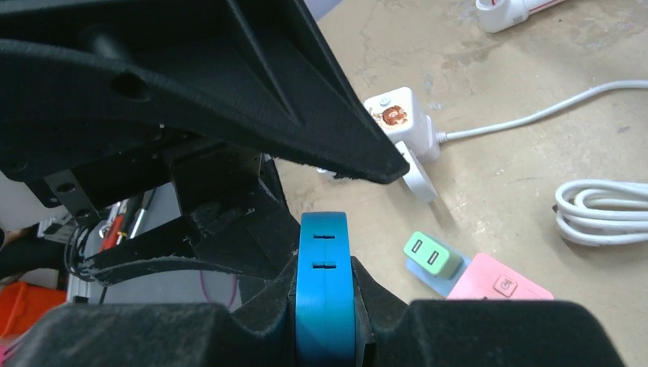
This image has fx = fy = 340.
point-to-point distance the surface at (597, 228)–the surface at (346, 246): 26.0 cm
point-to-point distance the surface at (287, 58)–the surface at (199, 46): 2.9 cm
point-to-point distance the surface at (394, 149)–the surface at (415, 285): 29.3 cm
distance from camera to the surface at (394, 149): 10.9 cm
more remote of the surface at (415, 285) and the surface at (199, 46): The surface at (415, 285)
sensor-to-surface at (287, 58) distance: 11.9 cm
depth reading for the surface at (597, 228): 26.3 cm
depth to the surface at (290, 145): 9.9 cm
